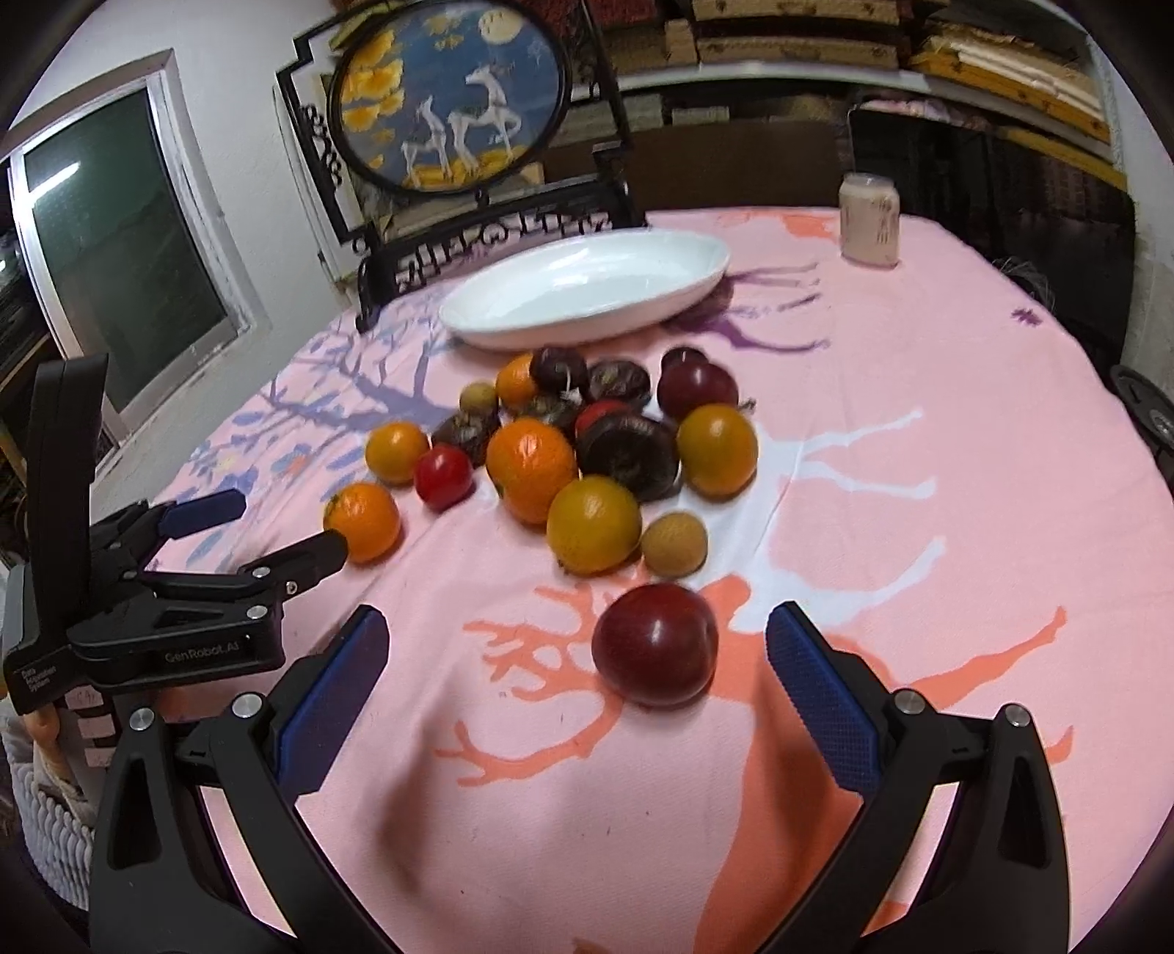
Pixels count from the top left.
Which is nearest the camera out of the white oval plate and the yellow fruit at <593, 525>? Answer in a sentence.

Between the white oval plate and the yellow fruit at <593, 525>, the one that comes first in depth is the yellow fruit.

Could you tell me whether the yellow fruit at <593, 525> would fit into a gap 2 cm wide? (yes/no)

no

